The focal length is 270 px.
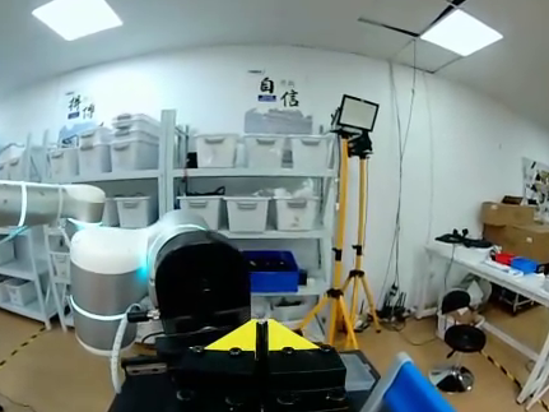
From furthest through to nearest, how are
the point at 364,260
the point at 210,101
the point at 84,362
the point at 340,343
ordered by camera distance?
the point at 364,260 → the point at 210,101 → the point at 340,343 → the point at 84,362

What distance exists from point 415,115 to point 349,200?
1.221m

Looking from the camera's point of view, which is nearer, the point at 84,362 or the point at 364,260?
the point at 84,362

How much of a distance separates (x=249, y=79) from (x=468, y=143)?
2.541m

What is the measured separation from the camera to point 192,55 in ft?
7.172

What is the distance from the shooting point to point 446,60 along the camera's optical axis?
6.763 ft

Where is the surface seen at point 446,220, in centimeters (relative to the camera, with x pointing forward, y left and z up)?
(252.4, -189.5, -12.0)

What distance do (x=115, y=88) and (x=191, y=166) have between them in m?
1.281

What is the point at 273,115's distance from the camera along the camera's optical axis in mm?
2277

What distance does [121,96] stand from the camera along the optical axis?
2140 millimetres

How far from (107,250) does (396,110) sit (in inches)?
108.34

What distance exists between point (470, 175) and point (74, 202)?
3452 millimetres

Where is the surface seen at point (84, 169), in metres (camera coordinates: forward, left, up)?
(1.674, 1.442, 0.311)

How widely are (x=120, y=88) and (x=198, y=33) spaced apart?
91.8 centimetres

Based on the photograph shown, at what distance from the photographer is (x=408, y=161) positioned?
2.442 meters

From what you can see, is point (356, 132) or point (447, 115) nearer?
point (356, 132)

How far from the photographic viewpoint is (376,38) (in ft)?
6.499

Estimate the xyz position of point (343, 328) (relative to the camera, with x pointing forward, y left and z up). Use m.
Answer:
(2.047, -0.590, -1.019)

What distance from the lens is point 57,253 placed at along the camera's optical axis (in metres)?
1.634

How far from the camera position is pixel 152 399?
0.468m

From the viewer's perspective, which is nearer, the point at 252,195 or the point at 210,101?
the point at 252,195

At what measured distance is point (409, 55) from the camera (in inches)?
85.20

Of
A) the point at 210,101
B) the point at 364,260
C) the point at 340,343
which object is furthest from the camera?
the point at 364,260
